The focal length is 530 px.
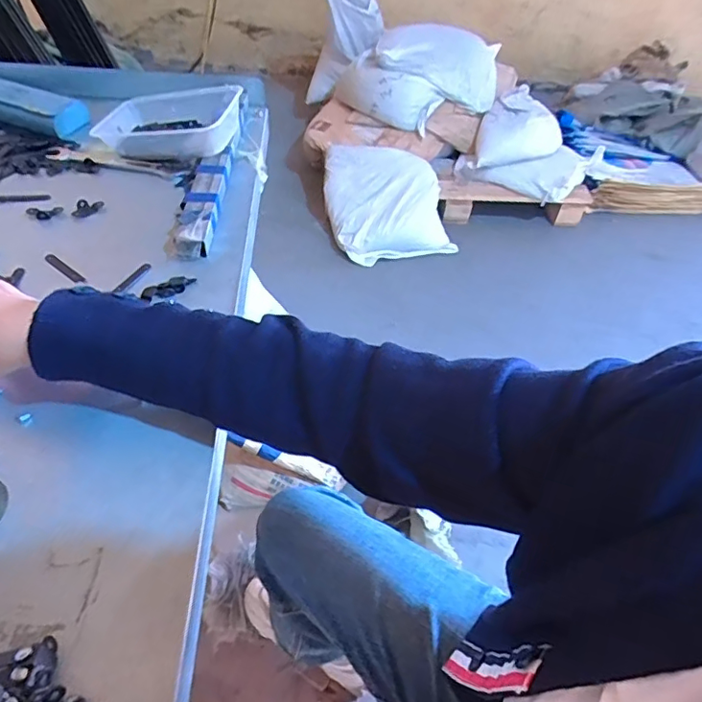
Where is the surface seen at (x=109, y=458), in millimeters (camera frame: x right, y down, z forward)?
(-168, 75, 372)

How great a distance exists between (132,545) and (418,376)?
0.674 feet

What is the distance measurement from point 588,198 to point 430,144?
0.705m

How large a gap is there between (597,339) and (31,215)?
1.731m

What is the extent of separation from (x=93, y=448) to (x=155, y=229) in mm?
258

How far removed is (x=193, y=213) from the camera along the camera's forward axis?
1.713 ft

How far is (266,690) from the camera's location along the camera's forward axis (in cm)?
97.3

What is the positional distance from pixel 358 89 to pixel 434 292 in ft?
2.738

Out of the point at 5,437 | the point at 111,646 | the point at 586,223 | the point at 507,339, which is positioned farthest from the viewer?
the point at 586,223

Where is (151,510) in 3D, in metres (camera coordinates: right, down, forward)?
(-0.130, 0.104, 0.347)

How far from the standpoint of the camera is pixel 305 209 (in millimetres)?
2028

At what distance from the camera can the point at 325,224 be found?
6.557 ft

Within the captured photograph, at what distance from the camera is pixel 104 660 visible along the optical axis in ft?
0.947

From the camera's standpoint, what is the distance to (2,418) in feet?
1.267

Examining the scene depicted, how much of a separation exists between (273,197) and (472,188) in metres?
0.756

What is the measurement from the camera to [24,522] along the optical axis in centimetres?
33.8

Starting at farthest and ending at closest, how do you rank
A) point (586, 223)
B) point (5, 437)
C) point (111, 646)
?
point (586, 223)
point (5, 437)
point (111, 646)

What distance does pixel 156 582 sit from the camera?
319mm

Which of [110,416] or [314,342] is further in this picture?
[110,416]

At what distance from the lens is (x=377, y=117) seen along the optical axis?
79.77 inches

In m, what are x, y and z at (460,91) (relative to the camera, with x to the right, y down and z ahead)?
(0.415, -0.980, 2.014)

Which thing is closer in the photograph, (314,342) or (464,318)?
(314,342)

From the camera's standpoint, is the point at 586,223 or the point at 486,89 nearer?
the point at 486,89
